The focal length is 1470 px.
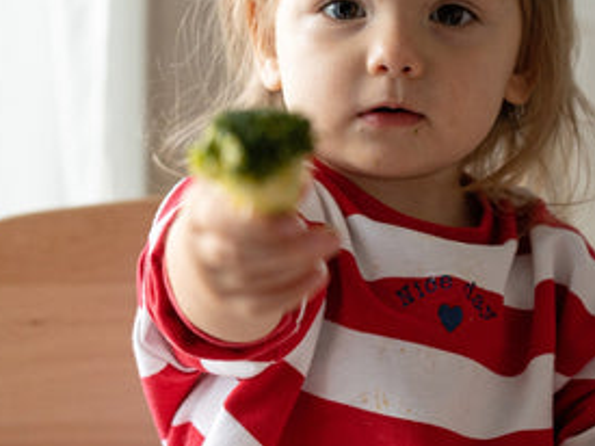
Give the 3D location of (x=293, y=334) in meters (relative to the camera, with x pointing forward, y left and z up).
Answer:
(0.77, 0.00, -0.06)

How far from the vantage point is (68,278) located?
1050 mm

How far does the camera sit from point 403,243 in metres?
0.87

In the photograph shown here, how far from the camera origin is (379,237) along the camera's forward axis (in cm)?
87

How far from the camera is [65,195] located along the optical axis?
1.38 metres

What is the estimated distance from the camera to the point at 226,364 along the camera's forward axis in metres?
0.77

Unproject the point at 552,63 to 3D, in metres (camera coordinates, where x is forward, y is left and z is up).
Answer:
(0.95, -0.17, 0.10)

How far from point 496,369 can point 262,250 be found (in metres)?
0.32

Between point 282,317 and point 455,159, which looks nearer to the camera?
point 282,317

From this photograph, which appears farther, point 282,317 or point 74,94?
point 74,94

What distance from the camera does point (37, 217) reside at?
104 centimetres

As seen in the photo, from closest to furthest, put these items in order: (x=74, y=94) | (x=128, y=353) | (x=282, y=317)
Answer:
1. (x=282, y=317)
2. (x=128, y=353)
3. (x=74, y=94)

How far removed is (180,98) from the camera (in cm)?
130

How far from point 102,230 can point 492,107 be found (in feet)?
1.03

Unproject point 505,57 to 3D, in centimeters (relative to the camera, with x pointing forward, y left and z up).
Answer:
(90, -13, 10)

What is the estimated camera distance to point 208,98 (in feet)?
4.25

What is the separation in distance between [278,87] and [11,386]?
0.29 meters

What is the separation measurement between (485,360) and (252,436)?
14 centimetres

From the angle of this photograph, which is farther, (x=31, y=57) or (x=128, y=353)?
(x=31, y=57)

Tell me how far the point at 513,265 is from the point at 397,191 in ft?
0.28

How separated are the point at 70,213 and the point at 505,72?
0.34 metres

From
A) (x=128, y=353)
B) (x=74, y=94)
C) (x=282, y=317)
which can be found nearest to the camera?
(x=282, y=317)

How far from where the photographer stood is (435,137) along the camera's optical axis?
87 cm
